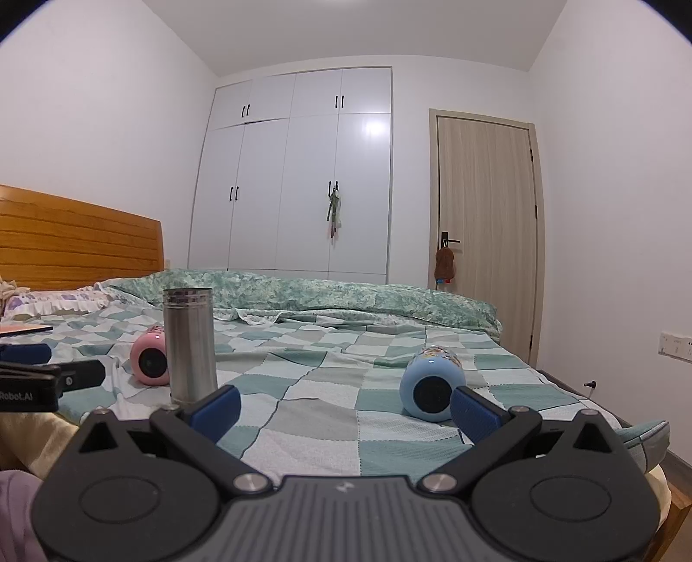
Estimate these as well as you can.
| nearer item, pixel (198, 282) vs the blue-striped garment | not in frame |
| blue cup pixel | (433, 383) |
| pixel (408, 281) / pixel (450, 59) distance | 2.1 metres |
